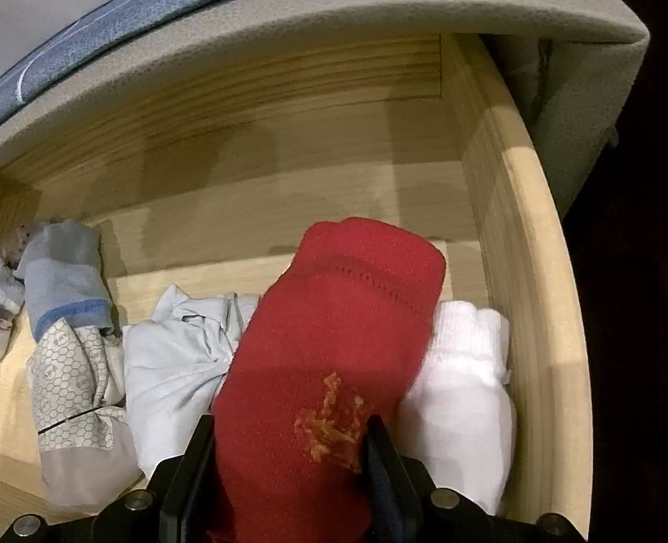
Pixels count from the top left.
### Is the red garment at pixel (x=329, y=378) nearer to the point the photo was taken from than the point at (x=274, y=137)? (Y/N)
Y

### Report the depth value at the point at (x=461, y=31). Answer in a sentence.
Measured from the camera, the point at (x=461, y=31) is 9.1 centimeters away.

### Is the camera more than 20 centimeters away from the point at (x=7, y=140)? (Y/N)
N

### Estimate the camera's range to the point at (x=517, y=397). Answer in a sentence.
The point at (x=517, y=397) is at a depth of 13.1 centimeters.

